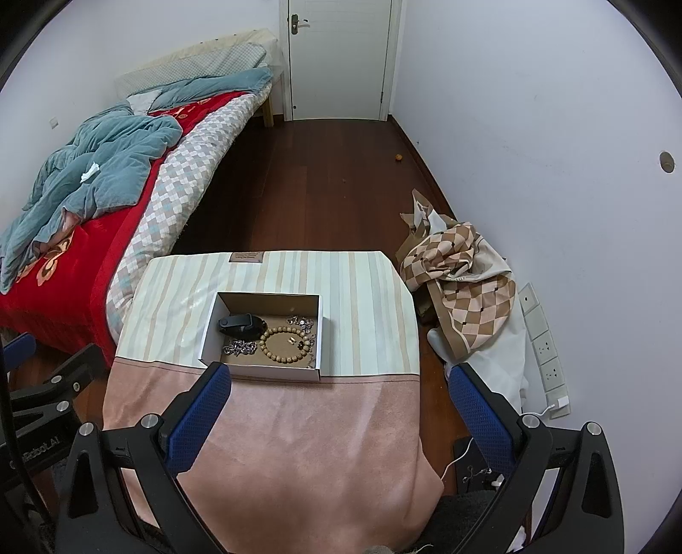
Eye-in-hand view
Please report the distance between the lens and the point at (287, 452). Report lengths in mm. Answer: 329 millimeters
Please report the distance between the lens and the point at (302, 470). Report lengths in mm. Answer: 315 millimeters
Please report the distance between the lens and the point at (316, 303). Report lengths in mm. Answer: 418 millimeters
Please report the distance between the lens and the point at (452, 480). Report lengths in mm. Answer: 640 millimeters
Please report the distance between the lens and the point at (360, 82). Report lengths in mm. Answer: 1687 millimeters
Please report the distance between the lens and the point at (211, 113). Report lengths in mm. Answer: 1000 millimeters
